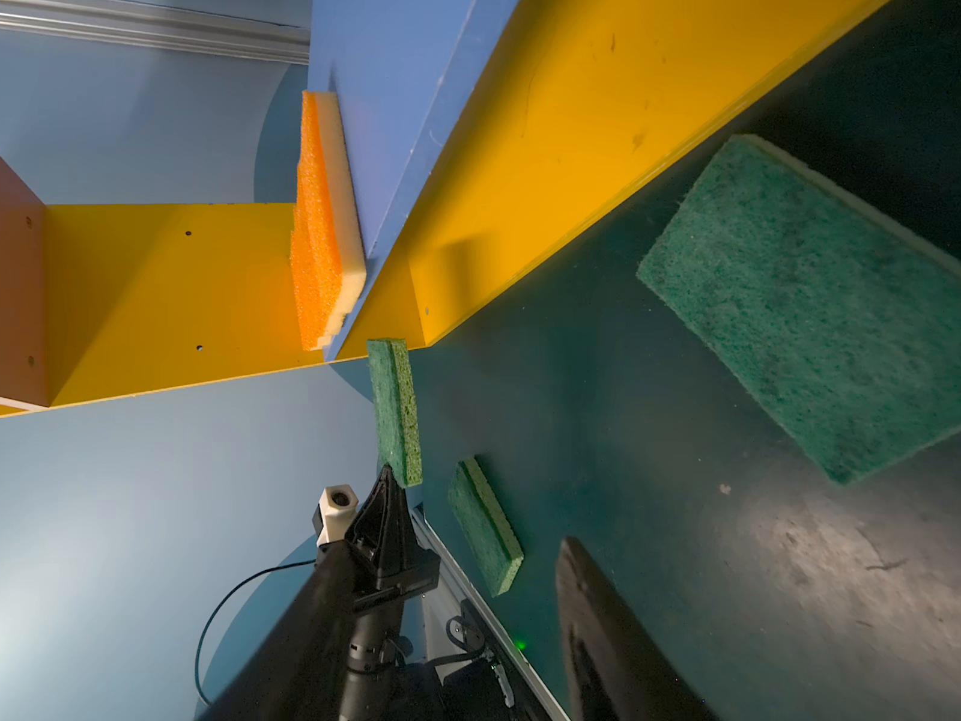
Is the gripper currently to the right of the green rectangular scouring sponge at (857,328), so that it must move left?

no

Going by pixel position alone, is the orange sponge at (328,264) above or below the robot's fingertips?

above

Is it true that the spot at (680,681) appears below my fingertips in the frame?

yes

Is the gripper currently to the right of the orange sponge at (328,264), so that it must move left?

yes

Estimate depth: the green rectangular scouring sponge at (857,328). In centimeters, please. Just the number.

13.6

